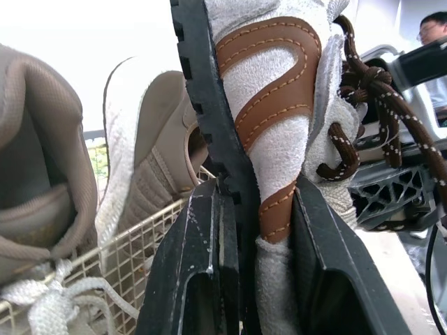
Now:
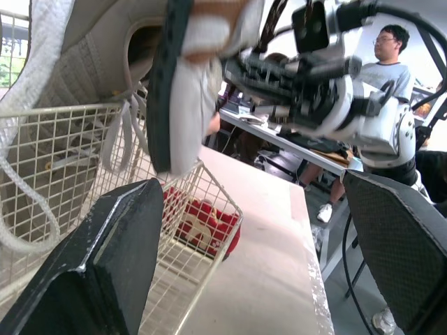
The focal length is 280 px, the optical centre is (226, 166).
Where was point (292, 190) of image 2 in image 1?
hidden
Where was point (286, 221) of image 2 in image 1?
[379, 258]
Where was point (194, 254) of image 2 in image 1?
hidden
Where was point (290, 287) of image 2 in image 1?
out of view
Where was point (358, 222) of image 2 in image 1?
on the gripper
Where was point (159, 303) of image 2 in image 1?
out of view
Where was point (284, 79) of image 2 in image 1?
moved
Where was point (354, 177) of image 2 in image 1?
on the gripper
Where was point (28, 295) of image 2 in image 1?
on the gripper
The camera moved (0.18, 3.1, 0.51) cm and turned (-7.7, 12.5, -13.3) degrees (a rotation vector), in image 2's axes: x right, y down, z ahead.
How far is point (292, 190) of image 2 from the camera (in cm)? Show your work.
In image 1: hidden, so can't triangulate
Estimated depth ≈ 72.3 cm
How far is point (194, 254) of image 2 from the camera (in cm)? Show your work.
In image 1: hidden, so can't triangulate
Estimated depth ≈ 38.1 cm
